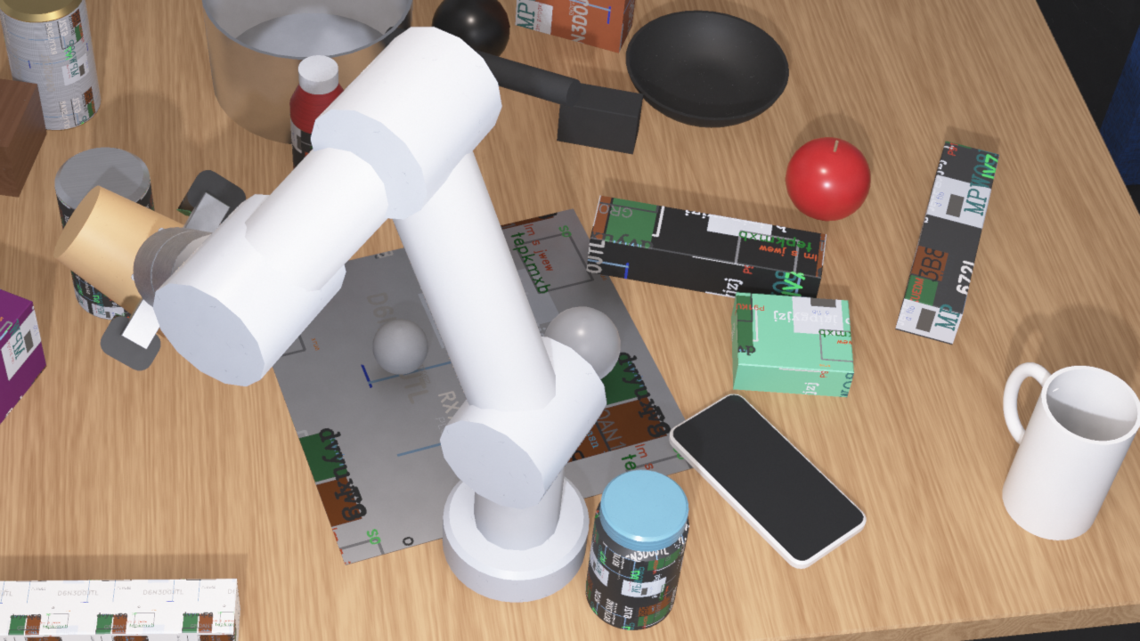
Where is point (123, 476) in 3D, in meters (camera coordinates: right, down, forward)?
(-0.311, 0.109, 1.331)

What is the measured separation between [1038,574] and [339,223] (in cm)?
57.8

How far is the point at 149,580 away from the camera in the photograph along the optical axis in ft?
4.04

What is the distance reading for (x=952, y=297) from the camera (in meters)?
1.45

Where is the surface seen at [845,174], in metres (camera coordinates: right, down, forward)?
(0.216, -0.115, 1.498)

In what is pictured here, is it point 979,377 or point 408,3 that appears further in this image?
point 408,3

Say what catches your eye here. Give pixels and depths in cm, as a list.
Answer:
- ball [588, 336]: 137.3 cm

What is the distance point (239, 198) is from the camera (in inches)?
49.75

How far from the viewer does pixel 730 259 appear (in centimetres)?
145.2

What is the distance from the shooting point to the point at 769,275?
1.45m

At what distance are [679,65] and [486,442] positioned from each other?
57.9 cm

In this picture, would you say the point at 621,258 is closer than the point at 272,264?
No

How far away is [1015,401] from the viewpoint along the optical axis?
1.37 meters

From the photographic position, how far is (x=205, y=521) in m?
1.31

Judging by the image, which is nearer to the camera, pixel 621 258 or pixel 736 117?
pixel 621 258

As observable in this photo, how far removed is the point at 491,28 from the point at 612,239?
245mm

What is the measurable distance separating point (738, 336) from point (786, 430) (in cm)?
7.8

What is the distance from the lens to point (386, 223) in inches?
59.34
